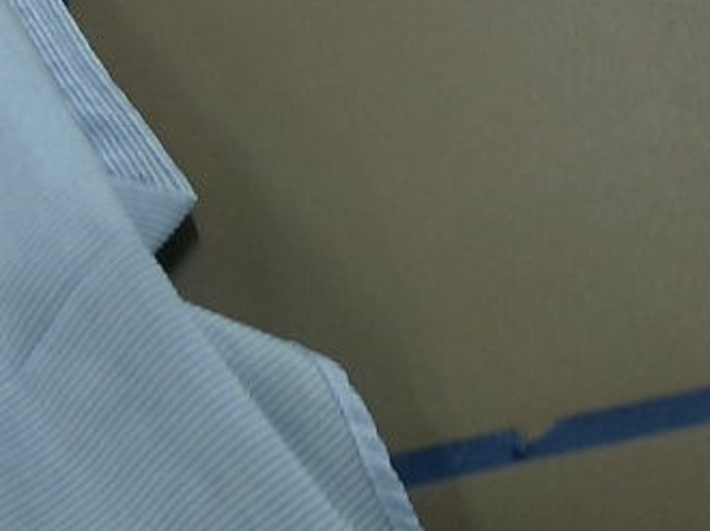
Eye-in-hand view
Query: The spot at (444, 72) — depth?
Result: approximately 32.1 centimeters
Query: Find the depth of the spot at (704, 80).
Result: approximately 30.1 centimeters
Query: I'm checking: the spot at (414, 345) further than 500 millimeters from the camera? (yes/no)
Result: no
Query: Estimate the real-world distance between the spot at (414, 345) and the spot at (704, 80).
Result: approximately 12.2 centimeters
